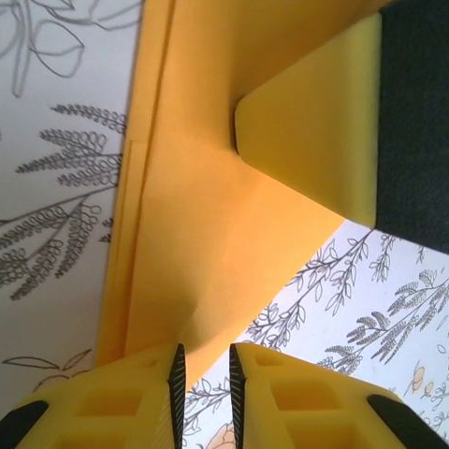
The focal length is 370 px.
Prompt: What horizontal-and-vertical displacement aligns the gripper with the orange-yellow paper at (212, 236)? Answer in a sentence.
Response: The end effector points straight at the orange-yellow paper after shifting 0.1 centimetres to the right and 2.7 centimetres up.

